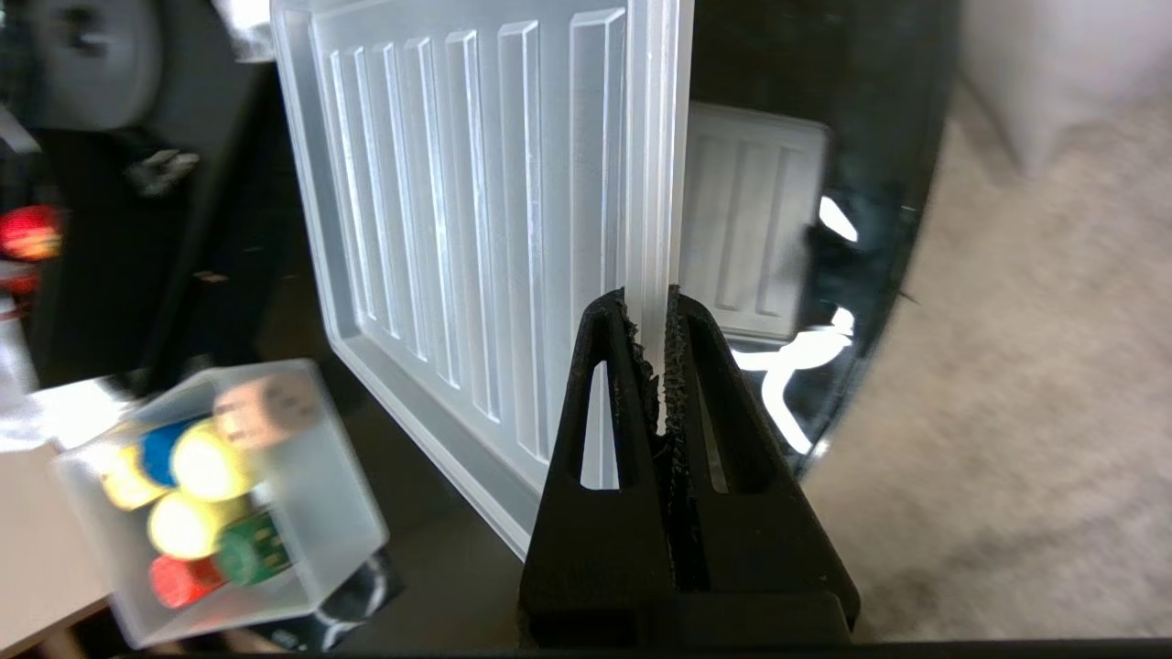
Do you know how wide the dice at 266,410 is?
=> 4.9 centimeters
How far apart, point to point, are the dice at 266,410 and the translucent plastic box at 311,491?
=> 6.8 centimeters
